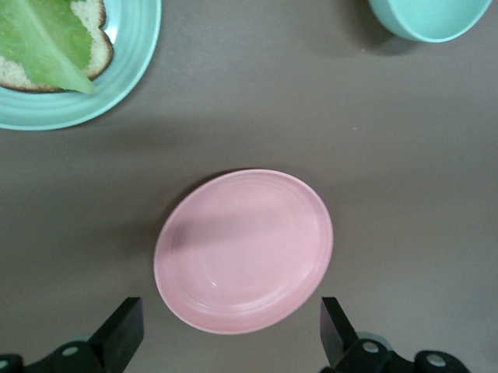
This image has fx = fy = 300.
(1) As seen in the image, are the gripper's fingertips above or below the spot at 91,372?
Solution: Above
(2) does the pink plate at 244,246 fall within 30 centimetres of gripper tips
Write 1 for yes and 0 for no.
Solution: 1
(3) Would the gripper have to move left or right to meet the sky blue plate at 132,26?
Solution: Left
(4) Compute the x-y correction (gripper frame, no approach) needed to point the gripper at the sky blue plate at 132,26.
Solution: 85 millimetres left, then 186 millimetres up
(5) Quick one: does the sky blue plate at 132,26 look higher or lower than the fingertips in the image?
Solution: Higher
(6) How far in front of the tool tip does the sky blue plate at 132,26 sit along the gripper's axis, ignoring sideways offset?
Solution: 93 millimetres
